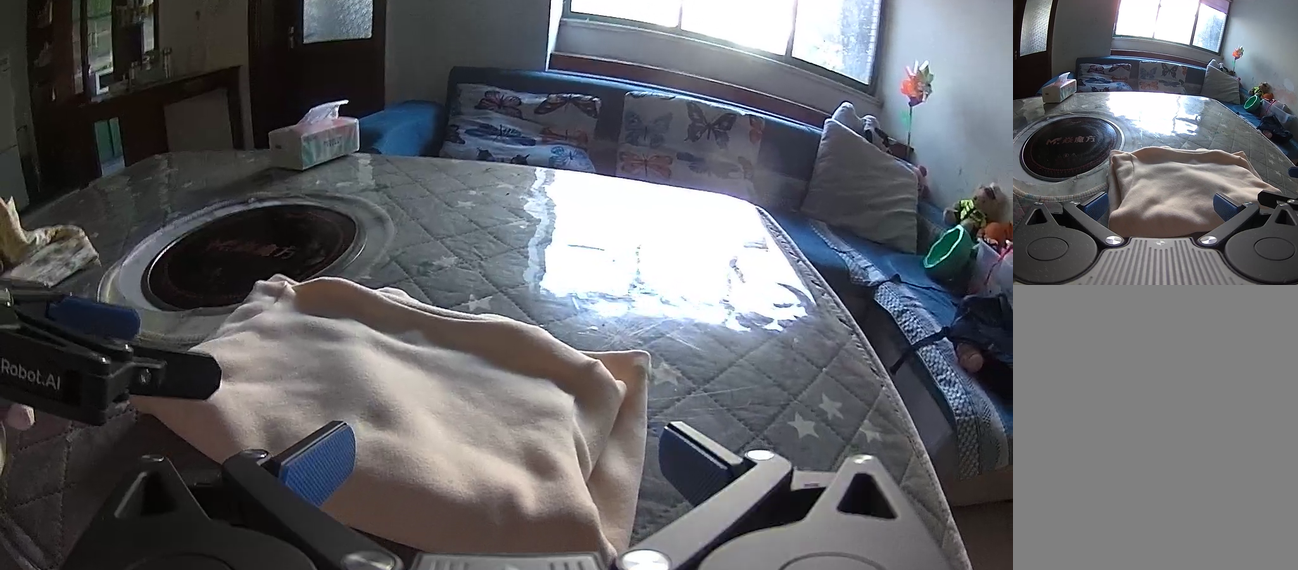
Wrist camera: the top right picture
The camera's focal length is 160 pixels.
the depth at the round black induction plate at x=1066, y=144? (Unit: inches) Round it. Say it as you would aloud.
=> twelve inches
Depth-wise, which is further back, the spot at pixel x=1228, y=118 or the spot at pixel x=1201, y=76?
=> the spot at pixel x=1201, y=76
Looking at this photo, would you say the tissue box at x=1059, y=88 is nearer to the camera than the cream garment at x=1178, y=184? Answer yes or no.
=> no
